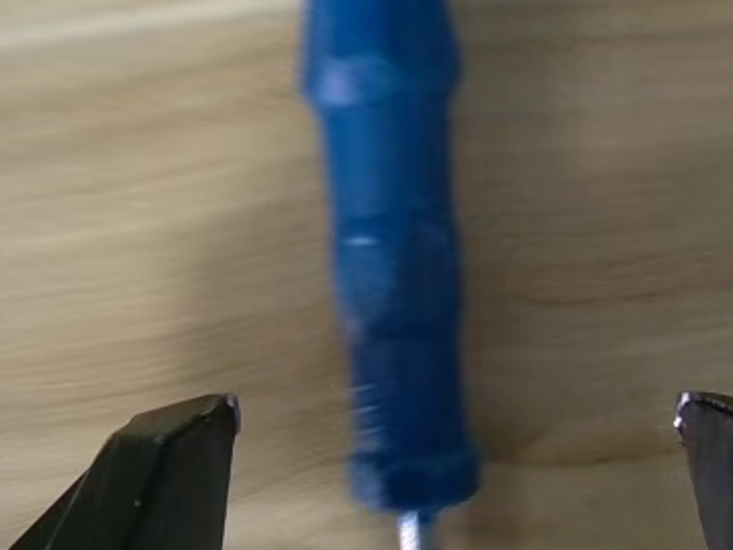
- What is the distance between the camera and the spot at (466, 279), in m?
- The spot at (466, 279) sits about 0.124 meters away.
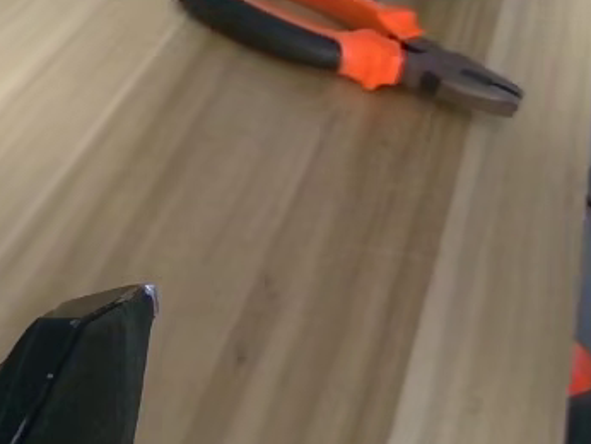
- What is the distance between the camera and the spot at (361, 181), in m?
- The spot at (361, 181) sits about 0.261 meters away.
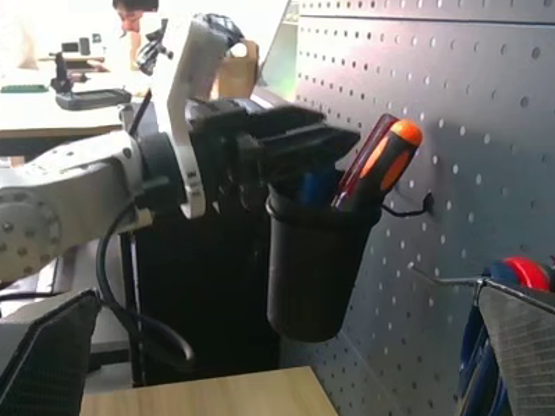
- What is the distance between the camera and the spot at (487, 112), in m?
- The spot at (487, 112) sits about 0.325 meters away.
